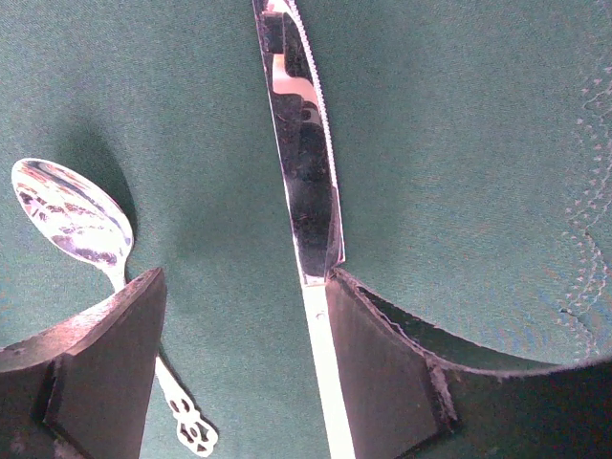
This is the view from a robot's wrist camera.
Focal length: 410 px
**Question:** How far the fingers are from the spoon?
[a] 2.5 in
[b] 5.1 in
**Answer:** [a] 2.5 in

**Question:** How deep is the knife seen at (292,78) relative to the fingertips, in the gripper's pointing direction?
[a] 1.5 in
[b] 0.9 in
[c] 0.5 in
[d] 0.3 in
**Answer:** [a] 1.5 in

**Question:** Which way should I jog the tool to line it up with the knife, left or right?
[a] left
[b] right
**Answer:** [b] right

